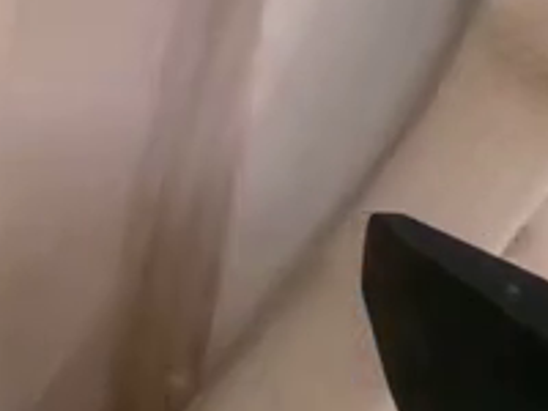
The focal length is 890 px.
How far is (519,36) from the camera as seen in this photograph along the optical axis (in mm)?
141

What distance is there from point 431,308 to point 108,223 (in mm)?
54

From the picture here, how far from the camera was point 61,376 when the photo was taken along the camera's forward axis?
0.420 feet

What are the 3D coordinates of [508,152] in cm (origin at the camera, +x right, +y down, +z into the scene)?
(3.4, -0.8, 14.1)

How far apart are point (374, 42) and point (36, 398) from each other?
0.239 ft

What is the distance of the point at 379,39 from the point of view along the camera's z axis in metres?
0.139

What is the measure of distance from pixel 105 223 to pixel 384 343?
46 millimetres

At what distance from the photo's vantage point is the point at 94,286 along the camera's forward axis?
0.129 meters

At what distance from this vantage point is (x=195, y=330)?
0.132 metres

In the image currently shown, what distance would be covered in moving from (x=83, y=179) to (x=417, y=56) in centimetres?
5.4

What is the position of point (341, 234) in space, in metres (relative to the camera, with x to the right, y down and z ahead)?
(0.009, 0.004, 0.136)

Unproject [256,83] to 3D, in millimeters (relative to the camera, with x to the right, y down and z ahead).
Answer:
(-3, -19, 135)

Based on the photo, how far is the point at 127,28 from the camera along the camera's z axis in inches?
5.21

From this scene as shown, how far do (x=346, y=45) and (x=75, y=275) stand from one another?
54 millimetres

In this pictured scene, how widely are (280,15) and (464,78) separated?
0.029 meters

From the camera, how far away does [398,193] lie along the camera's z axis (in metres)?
0.137

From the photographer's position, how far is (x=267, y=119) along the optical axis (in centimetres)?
13.5

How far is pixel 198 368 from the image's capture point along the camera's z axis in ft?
0.431
